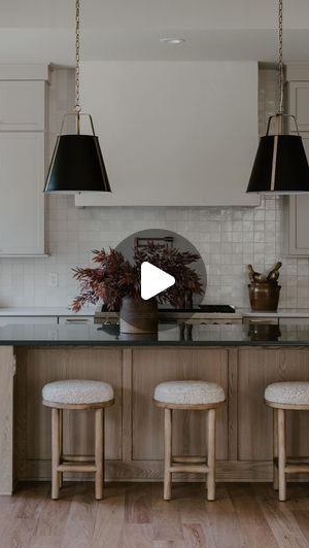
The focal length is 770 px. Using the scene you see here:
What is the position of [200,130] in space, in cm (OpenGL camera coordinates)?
(35, 109, -586)

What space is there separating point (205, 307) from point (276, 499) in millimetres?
2185

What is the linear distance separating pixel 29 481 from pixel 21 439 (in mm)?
240

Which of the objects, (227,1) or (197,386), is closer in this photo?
(197,386)

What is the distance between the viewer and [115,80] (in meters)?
5.84

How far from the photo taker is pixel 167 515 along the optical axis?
3690 millimetres

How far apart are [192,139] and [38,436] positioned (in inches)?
105

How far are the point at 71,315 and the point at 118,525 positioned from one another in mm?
2419

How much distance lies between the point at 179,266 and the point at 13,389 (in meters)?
1.10

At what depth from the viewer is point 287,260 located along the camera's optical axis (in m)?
6.26

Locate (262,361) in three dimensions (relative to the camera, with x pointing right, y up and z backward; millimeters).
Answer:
(594, -480, -4234)

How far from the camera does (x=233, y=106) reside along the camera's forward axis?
230 inches

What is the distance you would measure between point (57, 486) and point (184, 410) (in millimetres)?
782

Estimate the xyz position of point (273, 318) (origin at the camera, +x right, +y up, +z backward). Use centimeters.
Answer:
(89, -34, -576)

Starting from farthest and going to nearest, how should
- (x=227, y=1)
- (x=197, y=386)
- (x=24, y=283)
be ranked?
(x=24, y=283) → (x=227, y=1) → (x=197, y=386)

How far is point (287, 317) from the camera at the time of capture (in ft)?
18.9

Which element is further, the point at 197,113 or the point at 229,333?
the point at 197,113

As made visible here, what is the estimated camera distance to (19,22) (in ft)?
16.7

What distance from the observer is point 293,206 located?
596cm

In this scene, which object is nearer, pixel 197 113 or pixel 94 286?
pixel 94 286

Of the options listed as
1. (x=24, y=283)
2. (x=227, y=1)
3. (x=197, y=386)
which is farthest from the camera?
(x=24, y=283)

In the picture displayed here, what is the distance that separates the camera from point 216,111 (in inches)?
230

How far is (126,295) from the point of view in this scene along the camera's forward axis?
161 inches
